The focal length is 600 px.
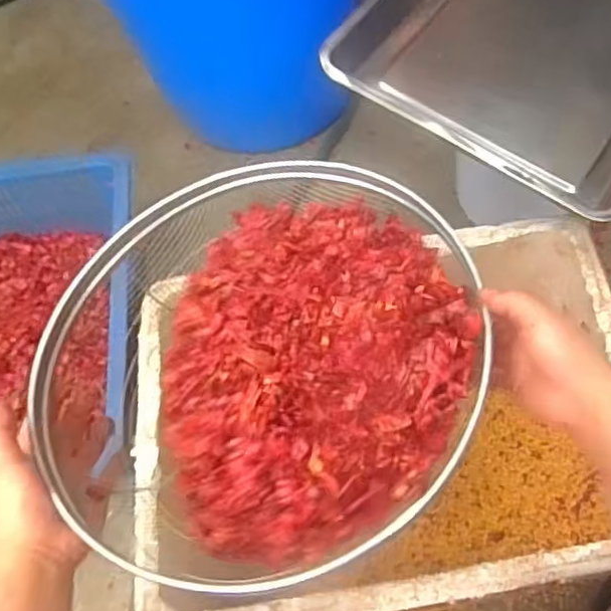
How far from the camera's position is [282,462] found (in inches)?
19.14

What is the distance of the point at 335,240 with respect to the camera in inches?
22.99

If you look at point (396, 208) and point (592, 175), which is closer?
point (396, 208)

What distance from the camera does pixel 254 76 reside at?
115.4 centimetres

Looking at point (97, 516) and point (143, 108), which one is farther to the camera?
point (143, 108)

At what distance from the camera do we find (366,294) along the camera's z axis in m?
0.535

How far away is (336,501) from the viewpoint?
1.461ft

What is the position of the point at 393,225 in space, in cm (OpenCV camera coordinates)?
(8.8, -7.5, 57.1)

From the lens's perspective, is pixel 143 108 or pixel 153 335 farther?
pixel 143 108

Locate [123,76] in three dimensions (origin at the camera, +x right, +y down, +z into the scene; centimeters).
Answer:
(-37.4, -48.5, 139.4)

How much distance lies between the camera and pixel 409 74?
2.470 feet

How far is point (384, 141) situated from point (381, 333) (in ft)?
2.441

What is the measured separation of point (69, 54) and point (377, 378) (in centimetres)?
128.7

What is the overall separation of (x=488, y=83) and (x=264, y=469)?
0.554 metres

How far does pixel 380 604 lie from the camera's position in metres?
0.601

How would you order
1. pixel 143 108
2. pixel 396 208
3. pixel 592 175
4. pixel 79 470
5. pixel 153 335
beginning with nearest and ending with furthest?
pixel 396 208
pixel 592 175
pixel 153 335
pixel 79 470
pixel 143 108

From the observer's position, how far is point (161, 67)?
1.125 m

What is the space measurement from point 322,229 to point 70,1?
126.4 cm

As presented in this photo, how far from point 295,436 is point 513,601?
1.822ft

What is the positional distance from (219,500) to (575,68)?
656 millimetres

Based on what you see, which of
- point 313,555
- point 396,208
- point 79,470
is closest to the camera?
point 313,555

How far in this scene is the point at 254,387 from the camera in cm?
51.5

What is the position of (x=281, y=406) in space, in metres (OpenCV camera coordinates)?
(-0.016, 0.085, 0.498)
